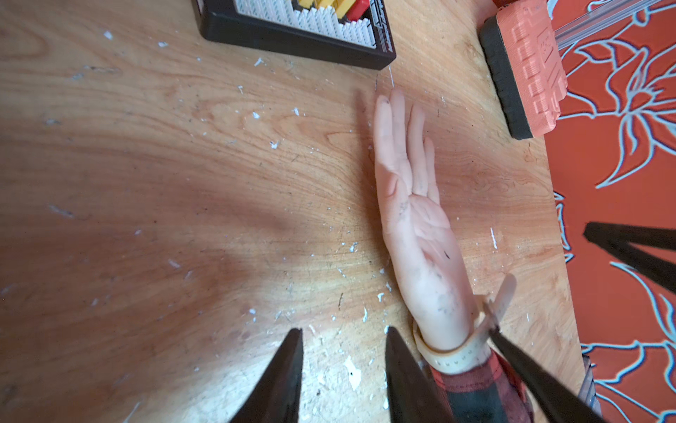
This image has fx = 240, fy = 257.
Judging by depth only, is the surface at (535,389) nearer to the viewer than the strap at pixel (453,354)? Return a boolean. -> true
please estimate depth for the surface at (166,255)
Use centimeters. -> I'd estimate 10.2 centimeters.
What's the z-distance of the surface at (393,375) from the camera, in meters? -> The depth is 0.073 meters.
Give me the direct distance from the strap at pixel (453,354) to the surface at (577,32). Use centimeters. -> About 82.9 centimeters, straight-line.
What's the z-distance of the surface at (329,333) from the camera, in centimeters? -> I'd estimate 14.4 centimeters.
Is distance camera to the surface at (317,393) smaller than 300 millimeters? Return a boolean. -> true
